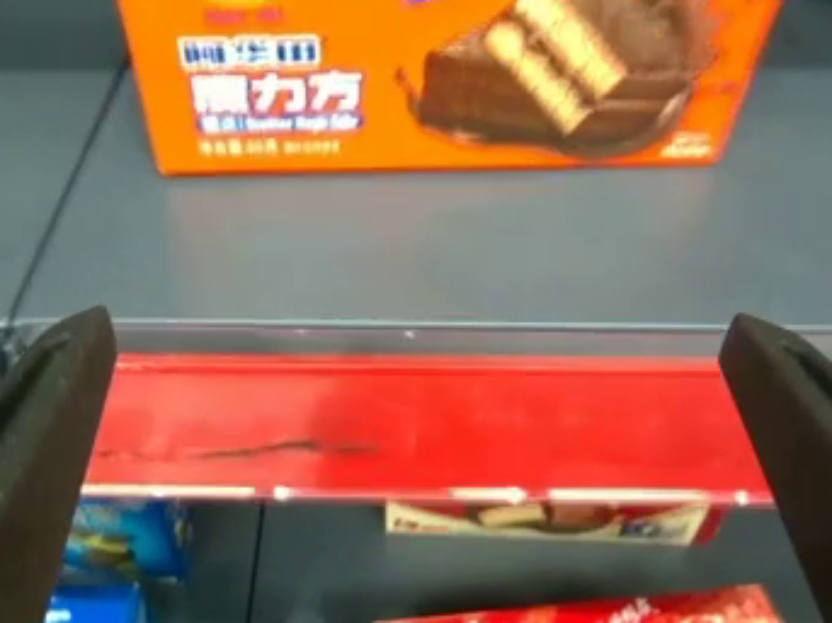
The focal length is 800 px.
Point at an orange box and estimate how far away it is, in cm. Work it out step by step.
Pixel: (352, 47)
Endpoints: (132, 49), (760, 49)
Size in the image = 760 - 132 = 628 px
Actual size: about 18.8 cm
Distance from the camera = focal length * actual size / size in the image = 800 * 18.8 / 628 = 23.9 cm
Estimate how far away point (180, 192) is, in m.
0.265
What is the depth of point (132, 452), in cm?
22.6
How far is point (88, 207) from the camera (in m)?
0.260
